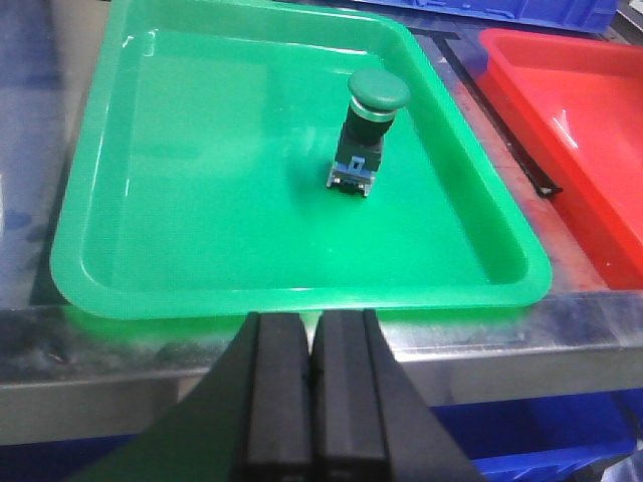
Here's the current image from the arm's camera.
**Which is closer to the camera if you compare the point at (274, 374) and the point at (14, 69)?**
the point at (274, 374)

**Guess how far the point at (216, 260) is from the lens.**
11 in

**Is the point at (363, 198) or the point at (539, 128) the nearer one?**
the point at (363, 198)

**Which of the point at (611, 385) and the point at (83, 438) is the camera farther from?**
the point at (611, 385)

**In three-dimensional space, how far apart are the point at (611, 385) and the point at (14, 69)?**
18 in

**Estimate how far the point at (363, 198) lies from the point at (274, 374) in the physical scene.**
10 in

